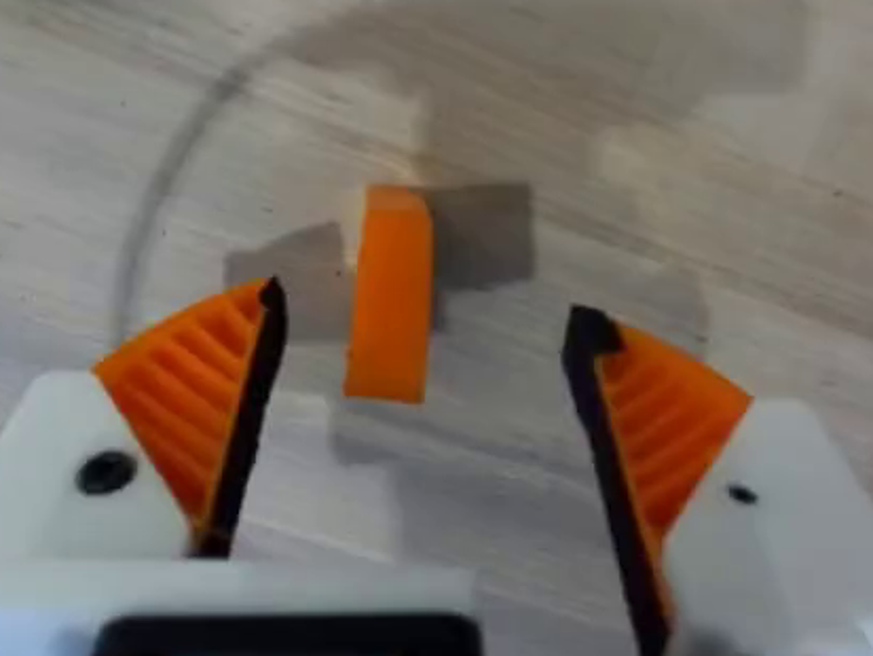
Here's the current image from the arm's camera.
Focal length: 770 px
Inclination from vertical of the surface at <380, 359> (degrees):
59 deg
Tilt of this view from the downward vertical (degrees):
19 deg
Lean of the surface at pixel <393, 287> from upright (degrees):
33 deg
